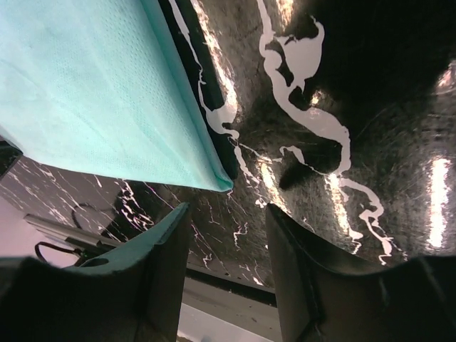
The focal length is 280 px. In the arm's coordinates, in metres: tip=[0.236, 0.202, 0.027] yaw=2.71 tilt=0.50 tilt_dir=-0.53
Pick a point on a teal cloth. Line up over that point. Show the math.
Teal cloth: pixel (97, 99)
Spot straight below the gripper: (244, 185)
Offset right in the image ≈ -0.072 m
Offset up in the image ≈ 0.048 m
Image right, in the arm's axes = (cos(yaw), sin(yaw)) = (cos(2.71), sin(2.71)) = (-0.908, 0.418)
Image up, in the arm's axes = (-sin(yaw), cos(yaw)) = (-0.418, -0.908)
Move = offset right × image right + offset up × image up = -0.072 × (-0.908, 0.418) + 0.048 × (-0.418, -0.908) = (0.045, -0.074) m
New position = tip + move = (0.236, 0.202) + (0.045, -0.074) = (0.281, 0.128) m
Distance to move = √(0.045² + (-0.074)²) = 0.087 m
Lined up to begin with (within 0.02 m)? 0.087 ≥ 0.02, so no
